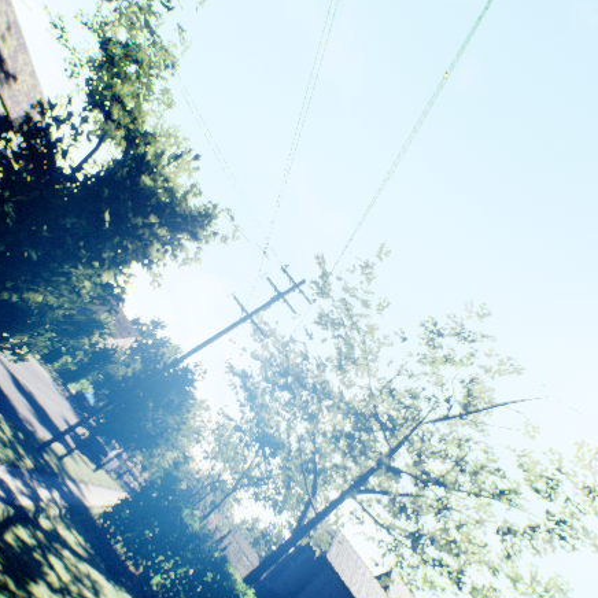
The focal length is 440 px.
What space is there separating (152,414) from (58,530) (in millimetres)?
6672

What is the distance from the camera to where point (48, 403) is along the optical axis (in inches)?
926

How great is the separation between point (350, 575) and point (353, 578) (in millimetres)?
254

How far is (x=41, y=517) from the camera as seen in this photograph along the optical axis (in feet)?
33.3

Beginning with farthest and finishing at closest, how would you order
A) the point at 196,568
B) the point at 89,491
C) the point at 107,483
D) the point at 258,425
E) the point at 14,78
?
the point at 258,425, the point at 14,78, the point at 107,483, the point at 89,491, the point at 196,568

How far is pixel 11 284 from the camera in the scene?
6.52m

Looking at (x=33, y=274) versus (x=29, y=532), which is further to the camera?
(x=29, y=532)

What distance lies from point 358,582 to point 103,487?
16.3m

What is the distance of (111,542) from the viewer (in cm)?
1561

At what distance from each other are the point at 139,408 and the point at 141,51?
2154 centimetres

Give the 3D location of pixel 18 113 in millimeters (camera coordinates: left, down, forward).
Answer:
(22970, -14893, 36114)

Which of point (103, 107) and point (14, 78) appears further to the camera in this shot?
point (14, 78)

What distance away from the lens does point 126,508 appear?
16593mm

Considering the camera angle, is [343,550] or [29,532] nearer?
[29,532]

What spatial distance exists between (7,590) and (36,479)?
587 cm

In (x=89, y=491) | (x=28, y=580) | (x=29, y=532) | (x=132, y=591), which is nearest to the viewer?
(x=28, y=580)

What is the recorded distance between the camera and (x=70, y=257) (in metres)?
6.71

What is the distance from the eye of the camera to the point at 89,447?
23.9 m

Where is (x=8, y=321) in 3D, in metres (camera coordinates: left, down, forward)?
(4.83, 0.40, 6.95)

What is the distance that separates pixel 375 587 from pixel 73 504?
21.3 metres

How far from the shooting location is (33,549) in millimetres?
8361

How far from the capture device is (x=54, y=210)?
6300 mm

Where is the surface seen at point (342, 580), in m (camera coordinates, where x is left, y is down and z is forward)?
(-2.47, 16.52, 24.13)
